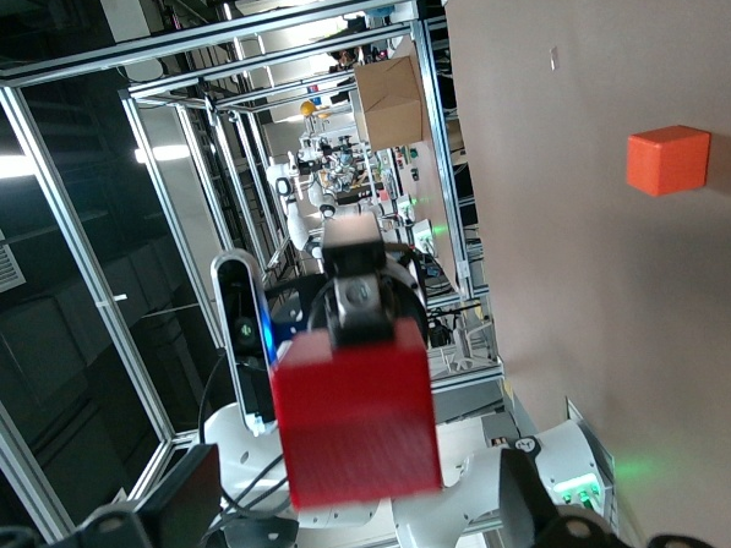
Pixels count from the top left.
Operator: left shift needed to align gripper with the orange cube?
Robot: Nope
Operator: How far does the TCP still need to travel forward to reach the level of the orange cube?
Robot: 26.3 cm
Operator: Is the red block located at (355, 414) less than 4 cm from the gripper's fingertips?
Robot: Yep
